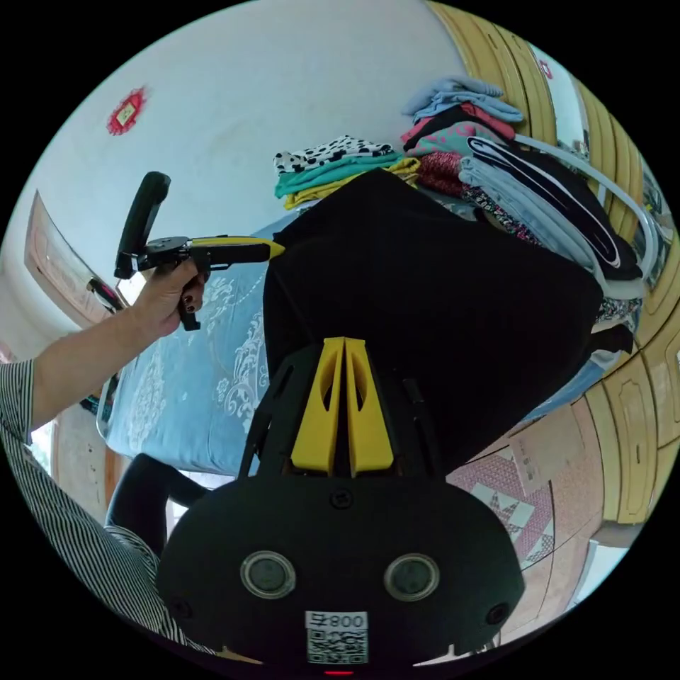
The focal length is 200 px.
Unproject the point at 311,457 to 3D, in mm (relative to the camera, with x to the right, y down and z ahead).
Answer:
(-11, 37, 60)

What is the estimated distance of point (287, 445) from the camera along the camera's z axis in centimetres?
6.3

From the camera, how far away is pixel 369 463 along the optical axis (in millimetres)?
60

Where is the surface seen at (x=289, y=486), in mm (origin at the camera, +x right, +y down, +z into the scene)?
(-15, 39, 47)

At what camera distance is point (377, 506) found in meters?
0.043

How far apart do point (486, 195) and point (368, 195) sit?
0.324 m

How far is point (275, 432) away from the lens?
0.217 feet

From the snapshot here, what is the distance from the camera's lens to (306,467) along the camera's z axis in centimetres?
5.8

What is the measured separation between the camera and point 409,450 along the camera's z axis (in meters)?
0.062

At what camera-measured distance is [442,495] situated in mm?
43

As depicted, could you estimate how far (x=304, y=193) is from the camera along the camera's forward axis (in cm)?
47.6

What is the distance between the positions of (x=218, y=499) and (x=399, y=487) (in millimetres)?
53

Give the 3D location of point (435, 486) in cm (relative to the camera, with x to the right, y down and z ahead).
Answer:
(2.7, 4.1, 4.6)

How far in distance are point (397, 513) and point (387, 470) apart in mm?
19

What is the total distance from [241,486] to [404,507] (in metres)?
0.047

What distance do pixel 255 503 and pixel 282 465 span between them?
17 millimetres

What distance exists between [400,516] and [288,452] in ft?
0.135

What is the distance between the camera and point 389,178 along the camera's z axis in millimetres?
294
